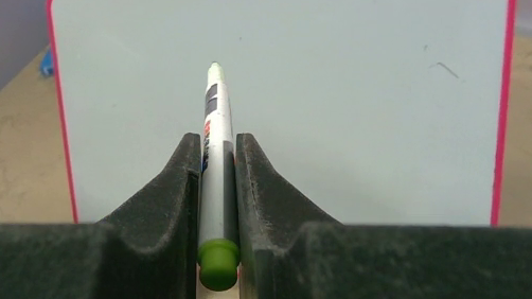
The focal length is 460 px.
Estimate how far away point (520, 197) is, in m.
0.476
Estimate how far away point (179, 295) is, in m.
0.070
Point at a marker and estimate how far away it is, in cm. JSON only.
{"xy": [217, 230], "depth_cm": 10.3}
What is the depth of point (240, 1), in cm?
40.0
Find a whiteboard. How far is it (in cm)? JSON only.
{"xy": [360, 50], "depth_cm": 38.1}
